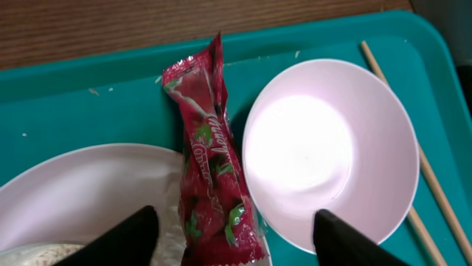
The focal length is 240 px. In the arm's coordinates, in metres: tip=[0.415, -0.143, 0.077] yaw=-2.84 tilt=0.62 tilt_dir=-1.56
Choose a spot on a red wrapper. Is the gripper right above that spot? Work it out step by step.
Red wrapper: pixel (215, 211)
Where the gripper would land: (234, 218)
Offset right in the picture ~ -0.007 m
Offset up in the picture ~ 0.001 m
Picture right, in the arm's axes = (cos(yaw), sin(yaw)) = (cos(-2.84), sin(-2.84)) = (-0.955, -0.297)
Picture up, in the arm's axes = (-sin(yaw), cos(yaw)) = (0.297, -0.955)
Move = offset right * picture right + offset up * picture up = -0.007 * (-0.955, -0.297) + 0.001 * (0.297, -0.955) = (0.007, 0.001) m
Goal = tip + move = (0.415, -0.143) + (0.007, 0.001) = (0.422, -0.142) m
Length of the move = sqrt(0.007**2 + 0.001**2) = 0.007 m
Lined up (within 0.02 m)? 0.007 < 0.02, so yes
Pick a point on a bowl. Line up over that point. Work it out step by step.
Bowl: pixel (330, 148)
Where the gripper would land: (234, 218)
Offset right in the picture ~ 0.093 m
Offset up in the picture ~ 0.036 m
Picture right, in the arm's axes = (cos(yaw), sin(yaw)) = (cos(-2.84), sin(-2.84)) = (-0.955, -0.297)
Picture up, in the arm's axes = (-sin(yaw), cos(yaw)) = (0.297, -0.955)
Move = offset right * picture right + offset up * picture up = 0.093 * (-0.955, -0.297) + 0.036 * (0.297, -0.955) = (-0.078, -0.062) m
Goal = tip + move = (0.415, -0.143) + (-0.078, -0.062) = (0.337, -0.205) m
Length of the move = sqrt((-0.078)**2 + (-0.062)**2) = 0.100 m
Lined up already (within 0.02 m)? 0.100 >= 0.02, so no
